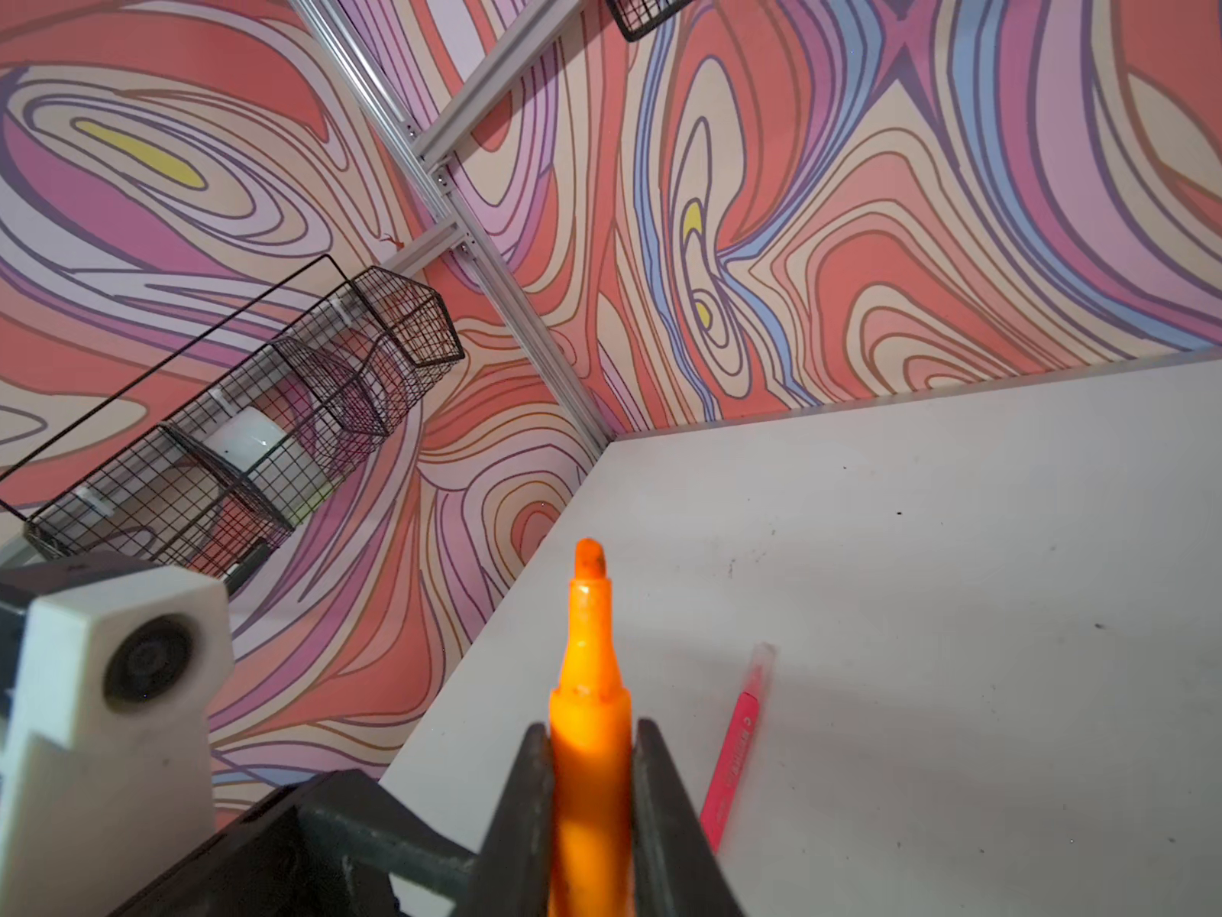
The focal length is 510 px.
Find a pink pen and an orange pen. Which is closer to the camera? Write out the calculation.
Pink pen: pixel (759, 673), depth: about 39.0 cm
Orange pen: pixel (591, 698), depth: about 9.1 cm
Compare the depths: 9.1 < 39.0
Closer: orange pen
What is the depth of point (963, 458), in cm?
42.8
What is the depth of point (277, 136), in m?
0.58
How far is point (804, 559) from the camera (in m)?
0.45
